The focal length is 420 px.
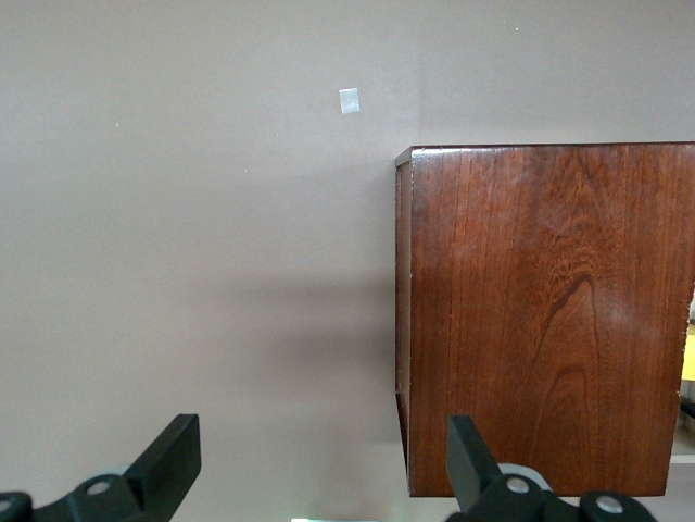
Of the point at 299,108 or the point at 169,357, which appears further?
the point at 169,357

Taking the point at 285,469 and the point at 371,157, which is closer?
the point at 371,157

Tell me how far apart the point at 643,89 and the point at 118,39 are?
2.219ft

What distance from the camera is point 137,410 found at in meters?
0.643

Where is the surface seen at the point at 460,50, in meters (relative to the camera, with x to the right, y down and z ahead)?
(0.139, -0.272, 0.529)

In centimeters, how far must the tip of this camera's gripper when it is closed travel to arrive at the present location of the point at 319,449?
53.3

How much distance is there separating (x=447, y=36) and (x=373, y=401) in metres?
0.510

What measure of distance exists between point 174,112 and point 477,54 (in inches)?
15.75

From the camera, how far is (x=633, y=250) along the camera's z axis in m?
0.368

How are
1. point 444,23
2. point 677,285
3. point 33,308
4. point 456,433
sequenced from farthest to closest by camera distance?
1. point 33,308
2. point 444,23
3. point 677,285
4. point 456,433

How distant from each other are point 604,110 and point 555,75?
79 mm

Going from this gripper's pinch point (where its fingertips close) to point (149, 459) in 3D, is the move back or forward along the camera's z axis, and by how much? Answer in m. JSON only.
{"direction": "back", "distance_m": 0.045}

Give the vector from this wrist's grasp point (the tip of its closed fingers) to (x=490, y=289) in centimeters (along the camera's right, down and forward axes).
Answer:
(13.5, -4.1, 21.2)

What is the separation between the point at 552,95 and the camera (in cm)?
53.7

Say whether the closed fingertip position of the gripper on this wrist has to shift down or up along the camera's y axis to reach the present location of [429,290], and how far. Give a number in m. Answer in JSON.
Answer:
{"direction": "up", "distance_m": 0.040}

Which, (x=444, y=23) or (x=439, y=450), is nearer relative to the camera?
(x=439, y=450)

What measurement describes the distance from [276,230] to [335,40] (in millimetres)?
255

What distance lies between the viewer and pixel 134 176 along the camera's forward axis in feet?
1.876

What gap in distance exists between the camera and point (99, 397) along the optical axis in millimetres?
640

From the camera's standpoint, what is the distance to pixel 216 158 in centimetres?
56.4

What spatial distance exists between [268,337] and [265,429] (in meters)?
0.149

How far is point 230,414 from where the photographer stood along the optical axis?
639mm

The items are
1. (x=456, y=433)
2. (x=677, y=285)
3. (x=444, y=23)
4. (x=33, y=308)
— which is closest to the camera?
(x=456, y=433)

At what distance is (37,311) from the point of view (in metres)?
0.614

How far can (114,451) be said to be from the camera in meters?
0.658

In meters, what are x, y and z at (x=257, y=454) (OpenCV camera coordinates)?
(-0.145, 0.293, 0.652)

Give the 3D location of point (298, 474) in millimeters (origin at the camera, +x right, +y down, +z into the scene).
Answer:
(-83, 328, 658)
